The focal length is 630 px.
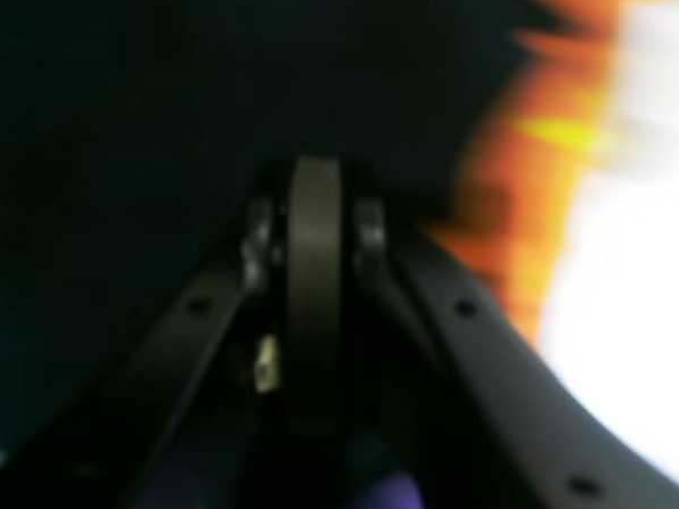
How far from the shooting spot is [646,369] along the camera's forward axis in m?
0.163

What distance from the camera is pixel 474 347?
0.245 ft

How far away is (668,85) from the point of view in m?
0.149

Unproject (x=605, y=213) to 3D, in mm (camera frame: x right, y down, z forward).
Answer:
(67, -10, 158)

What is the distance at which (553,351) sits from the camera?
0.168 metres

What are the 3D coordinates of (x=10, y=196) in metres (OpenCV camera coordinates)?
(-0.092, -0.016, 0.173)

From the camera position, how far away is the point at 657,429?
0.542 feet

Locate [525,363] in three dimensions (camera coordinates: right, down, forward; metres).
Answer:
(0.022, 0.013, 0.073)

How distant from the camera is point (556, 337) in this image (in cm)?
16.8

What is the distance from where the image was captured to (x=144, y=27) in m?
0.160

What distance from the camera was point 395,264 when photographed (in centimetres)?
9.3

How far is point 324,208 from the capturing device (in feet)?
0.324
